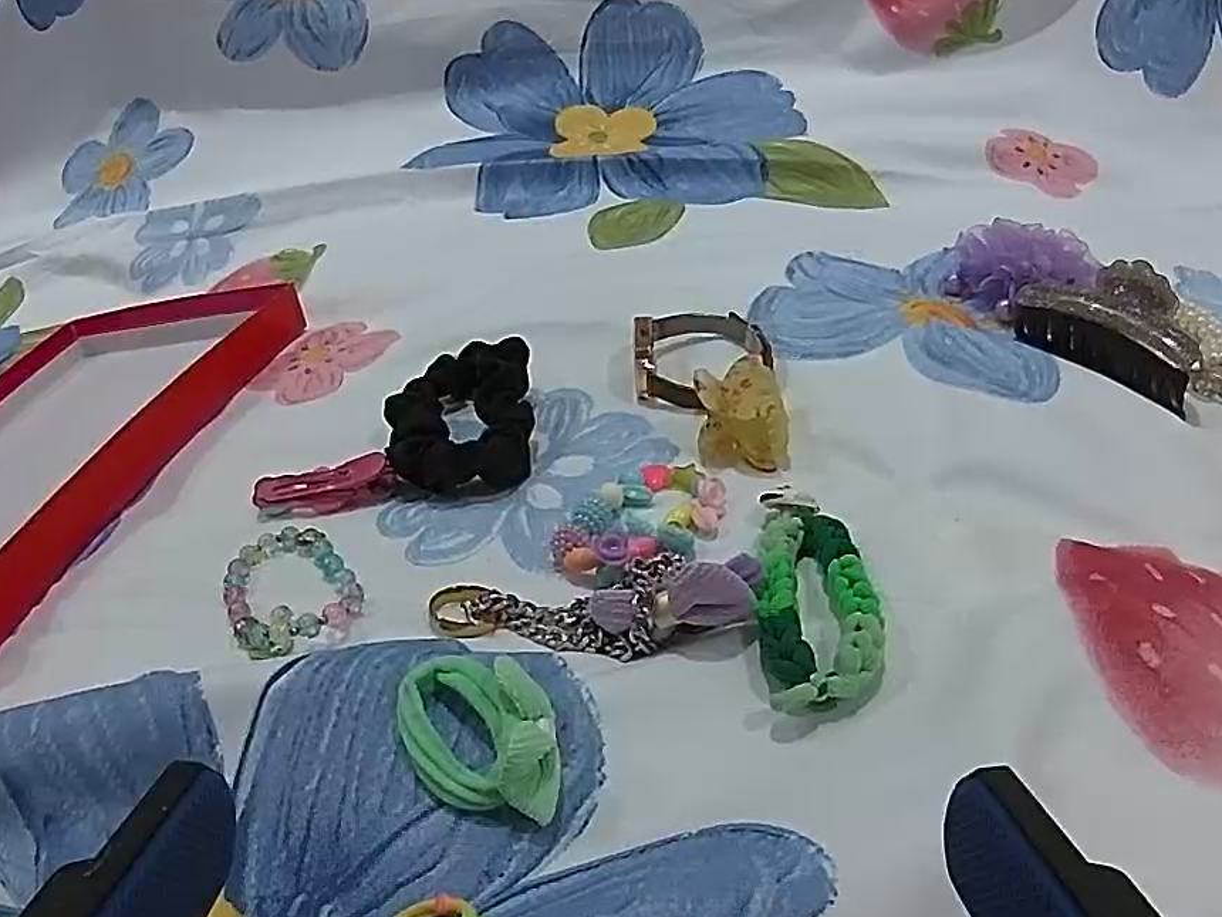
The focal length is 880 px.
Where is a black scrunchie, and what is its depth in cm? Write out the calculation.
Position in the image: (482, 374)
Edge pixels: (388, 424), (531, 411)
Size in the image = √((531 − 388)² + (424 − 411)²) = 144 px
Actual size ≈ 5.6 cm
Distance from the camera = focal length × actual size ÷ size in the image = 880 × 5.6 ÷ 144 = 34.2 cm
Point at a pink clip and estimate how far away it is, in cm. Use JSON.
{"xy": [355, 484], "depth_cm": 32.6}
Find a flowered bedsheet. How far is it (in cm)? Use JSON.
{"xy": [837, 34], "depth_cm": 57.8}
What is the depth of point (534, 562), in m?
0.292
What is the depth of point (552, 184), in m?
0.538
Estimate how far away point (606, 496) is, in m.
0.300
